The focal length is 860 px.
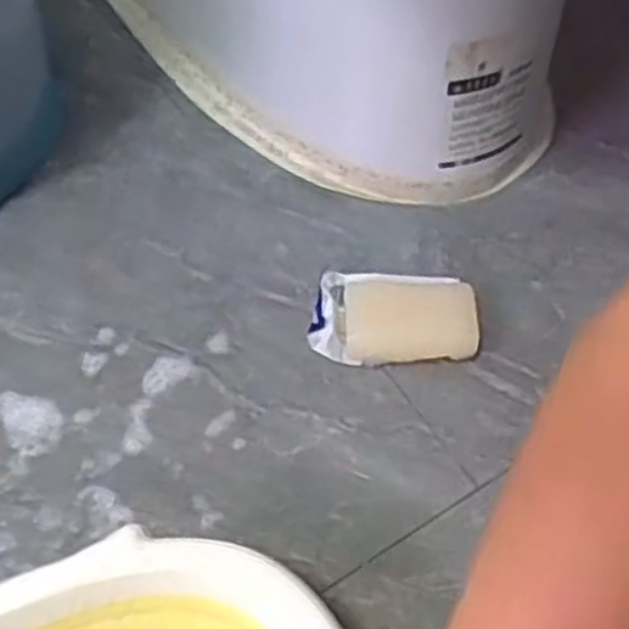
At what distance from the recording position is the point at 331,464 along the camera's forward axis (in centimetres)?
57.2

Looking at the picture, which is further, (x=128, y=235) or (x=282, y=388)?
(x=128, y=235)

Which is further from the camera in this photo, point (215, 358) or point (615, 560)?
point (215, 358)

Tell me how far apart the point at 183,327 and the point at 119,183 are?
0.486 feet

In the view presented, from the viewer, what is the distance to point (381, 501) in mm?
559

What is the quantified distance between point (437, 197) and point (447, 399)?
0.582 feet

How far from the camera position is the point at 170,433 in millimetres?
583

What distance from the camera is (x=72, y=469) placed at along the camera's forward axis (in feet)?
1.873

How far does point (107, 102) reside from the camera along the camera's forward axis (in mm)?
757

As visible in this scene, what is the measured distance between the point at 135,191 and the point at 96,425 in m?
0.203

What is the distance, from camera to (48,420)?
1.927ft

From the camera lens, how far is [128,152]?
28.25 inches

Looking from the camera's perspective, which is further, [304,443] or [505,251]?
[505,251]

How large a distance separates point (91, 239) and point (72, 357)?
0.107 metres

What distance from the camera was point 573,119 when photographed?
2.446ft

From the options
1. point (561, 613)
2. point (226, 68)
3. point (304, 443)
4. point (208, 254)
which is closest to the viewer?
point (561, 613)

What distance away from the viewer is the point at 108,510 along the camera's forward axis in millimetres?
554

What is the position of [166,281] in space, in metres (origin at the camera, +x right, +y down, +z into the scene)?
(-0.110, -0.023, 0.652)

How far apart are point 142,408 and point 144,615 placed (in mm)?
165

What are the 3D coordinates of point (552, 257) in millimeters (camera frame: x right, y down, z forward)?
(187, -44, 673)

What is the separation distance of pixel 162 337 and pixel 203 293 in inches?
1.89

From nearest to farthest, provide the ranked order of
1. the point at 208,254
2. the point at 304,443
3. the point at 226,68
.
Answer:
the point at 304,443, the point at 208,254, the point at 226,68

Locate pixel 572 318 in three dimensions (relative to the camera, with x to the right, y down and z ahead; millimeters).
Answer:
(191, 3, 633)
